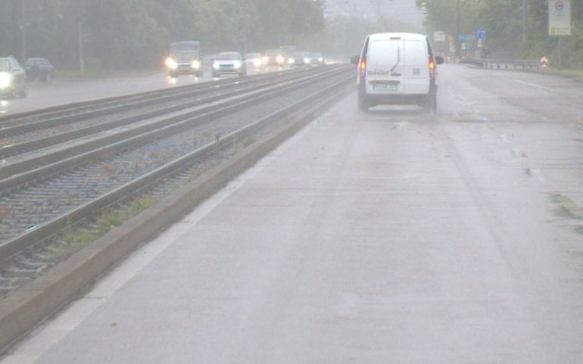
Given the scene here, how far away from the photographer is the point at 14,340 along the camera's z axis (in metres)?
12.6

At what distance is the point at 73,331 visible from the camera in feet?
44.2

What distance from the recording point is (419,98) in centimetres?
5598

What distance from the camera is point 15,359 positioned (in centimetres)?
1257

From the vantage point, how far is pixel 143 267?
17.4 m

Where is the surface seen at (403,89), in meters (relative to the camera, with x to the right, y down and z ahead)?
(2.40, -1.98, 55.97)

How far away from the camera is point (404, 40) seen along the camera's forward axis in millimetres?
55935

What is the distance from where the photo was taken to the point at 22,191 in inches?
1109

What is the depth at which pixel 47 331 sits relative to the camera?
1359cm

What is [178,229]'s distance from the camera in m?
20.1
